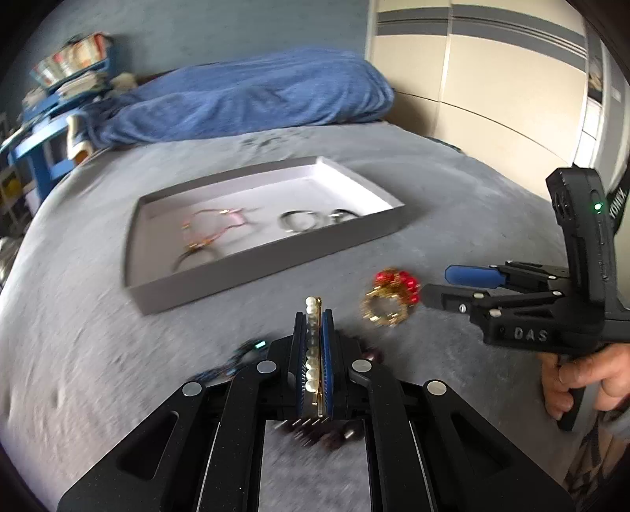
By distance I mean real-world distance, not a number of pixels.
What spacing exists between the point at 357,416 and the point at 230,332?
13.0cm

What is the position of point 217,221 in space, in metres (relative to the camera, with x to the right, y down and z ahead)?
(-0.120, -0.048, 0.280)

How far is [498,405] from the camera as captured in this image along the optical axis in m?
0.119

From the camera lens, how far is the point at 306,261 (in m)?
0.230

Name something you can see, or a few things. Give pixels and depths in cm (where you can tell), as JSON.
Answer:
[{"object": "pink cord bracelet", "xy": [214, 228]}, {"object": "cream wardrobe", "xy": [491, 86]}, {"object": "blue blanket", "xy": [244, 98], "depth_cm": 73.4}, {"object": "shallow grey tray", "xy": [272, 252], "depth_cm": 19.9}]

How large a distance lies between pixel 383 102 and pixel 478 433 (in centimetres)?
110.5

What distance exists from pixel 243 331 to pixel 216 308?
0.110ft

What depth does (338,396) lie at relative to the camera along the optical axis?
0.069 meters

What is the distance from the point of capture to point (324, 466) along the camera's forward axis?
0.101 m

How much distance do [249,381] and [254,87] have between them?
3.358 feet

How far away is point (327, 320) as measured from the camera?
0.110m

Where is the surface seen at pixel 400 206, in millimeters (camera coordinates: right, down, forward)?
(95, -60, 255)

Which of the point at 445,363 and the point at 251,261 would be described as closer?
the point at 445,363

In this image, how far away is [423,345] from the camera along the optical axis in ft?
0.546

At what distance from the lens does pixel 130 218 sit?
0.215 m

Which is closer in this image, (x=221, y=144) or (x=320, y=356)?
(x=320, y=356)

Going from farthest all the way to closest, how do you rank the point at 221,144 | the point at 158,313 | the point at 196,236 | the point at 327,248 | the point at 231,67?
1. the point at 231,67
2. the point at 221,144
3. the point at 196,236
4. the point at 327,248
5. the point at 158,313

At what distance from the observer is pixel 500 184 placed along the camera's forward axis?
488 millimetres
